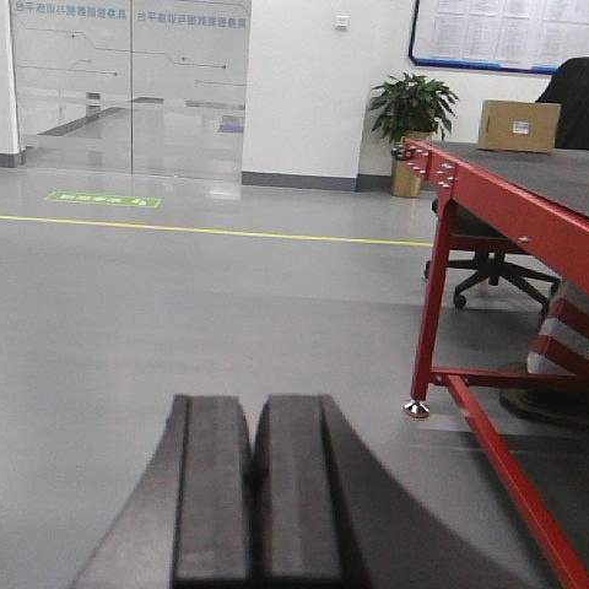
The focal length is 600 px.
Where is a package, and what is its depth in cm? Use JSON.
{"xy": [511, 125], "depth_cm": 188.4}
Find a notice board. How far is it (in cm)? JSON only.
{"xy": [502, 36], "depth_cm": 481.9}
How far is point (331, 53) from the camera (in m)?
4.648
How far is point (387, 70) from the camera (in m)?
4.890
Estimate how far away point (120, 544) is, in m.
0.078
